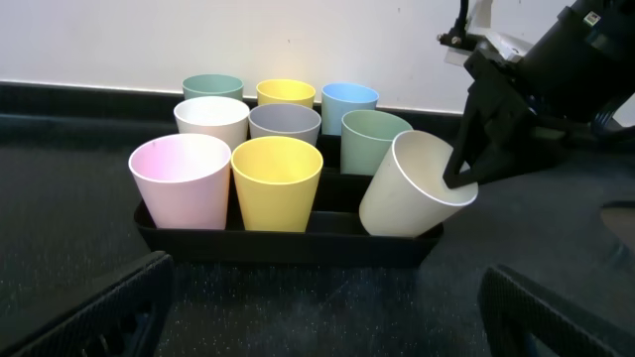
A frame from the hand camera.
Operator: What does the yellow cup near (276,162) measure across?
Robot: 6.2 cm
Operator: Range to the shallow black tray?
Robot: 26.7 cm
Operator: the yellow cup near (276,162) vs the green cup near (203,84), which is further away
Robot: the green cup
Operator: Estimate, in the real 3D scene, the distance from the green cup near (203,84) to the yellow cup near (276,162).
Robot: 19.6 cm
